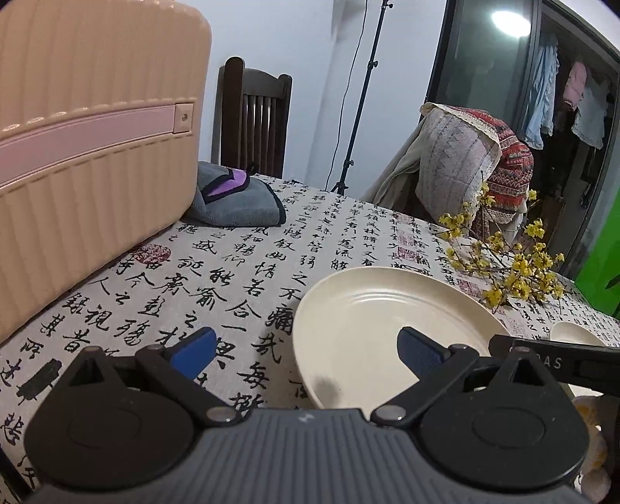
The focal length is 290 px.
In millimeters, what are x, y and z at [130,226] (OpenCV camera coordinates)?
(-159, -28, 224)

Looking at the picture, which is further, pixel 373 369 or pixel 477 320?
pixel 477 320

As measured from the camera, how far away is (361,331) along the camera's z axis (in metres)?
0.228

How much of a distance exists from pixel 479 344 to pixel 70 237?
1.167 feet

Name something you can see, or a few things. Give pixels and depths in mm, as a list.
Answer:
- pink ribbed suitcase [85,155]: 149 mm

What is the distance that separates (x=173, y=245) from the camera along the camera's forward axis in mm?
279

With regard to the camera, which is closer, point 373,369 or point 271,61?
point 373,369

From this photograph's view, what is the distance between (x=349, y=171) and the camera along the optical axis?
1.623 meters

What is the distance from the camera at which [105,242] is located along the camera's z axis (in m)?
0.198

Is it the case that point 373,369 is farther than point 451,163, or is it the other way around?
point 451,163

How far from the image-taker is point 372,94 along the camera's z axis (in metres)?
1.418

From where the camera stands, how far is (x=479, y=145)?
763 mm

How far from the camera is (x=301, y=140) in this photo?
4.690 ft

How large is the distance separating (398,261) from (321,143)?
144.5 cm

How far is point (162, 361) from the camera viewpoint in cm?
8.2

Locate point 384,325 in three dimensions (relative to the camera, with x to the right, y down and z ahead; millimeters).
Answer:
(65, 58, 237)

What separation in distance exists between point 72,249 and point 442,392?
0.239m

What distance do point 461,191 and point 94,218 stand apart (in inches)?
34.82
